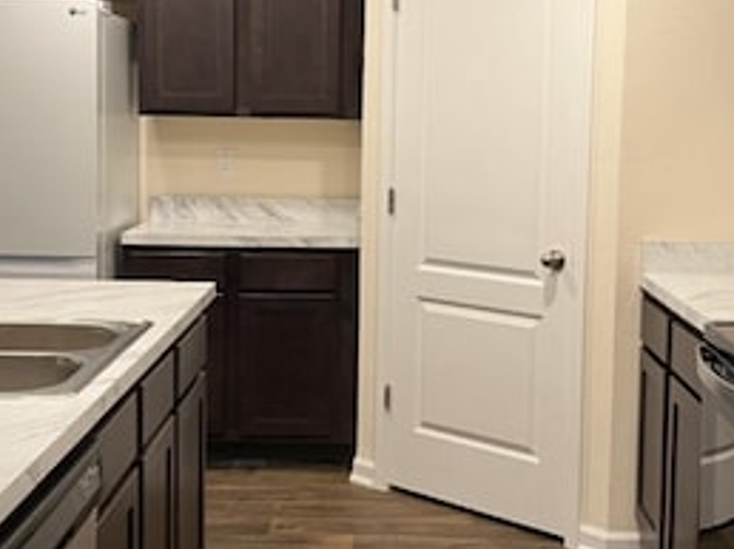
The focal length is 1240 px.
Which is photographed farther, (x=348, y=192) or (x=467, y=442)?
(x=348, y=192)

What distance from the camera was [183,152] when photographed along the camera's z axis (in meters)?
5.16

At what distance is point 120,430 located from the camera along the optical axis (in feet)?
7.51

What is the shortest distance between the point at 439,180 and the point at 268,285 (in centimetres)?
86

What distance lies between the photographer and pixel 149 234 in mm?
4734

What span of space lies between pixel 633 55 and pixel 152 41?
6.56ft

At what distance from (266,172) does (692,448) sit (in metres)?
2.54

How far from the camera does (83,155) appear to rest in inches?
171

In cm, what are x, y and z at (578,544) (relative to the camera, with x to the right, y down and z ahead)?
(67, 85, 396)

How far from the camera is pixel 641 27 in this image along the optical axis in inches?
147

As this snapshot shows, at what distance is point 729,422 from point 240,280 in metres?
2.43

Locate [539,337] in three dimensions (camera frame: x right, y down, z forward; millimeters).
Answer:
(559, 202, 4043)

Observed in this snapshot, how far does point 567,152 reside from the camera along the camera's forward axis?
12.8 ft

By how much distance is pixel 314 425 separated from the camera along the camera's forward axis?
478 cm

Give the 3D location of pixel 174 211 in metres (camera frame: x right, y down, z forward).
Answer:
(-0.80, -0.26, 5.14)

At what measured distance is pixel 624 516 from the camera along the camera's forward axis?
3915 millimetres

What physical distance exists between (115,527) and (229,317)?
251 centimetres

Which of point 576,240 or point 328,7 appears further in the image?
point 328,7

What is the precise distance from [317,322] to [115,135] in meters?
1.04

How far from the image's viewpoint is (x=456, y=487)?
4.34 meters
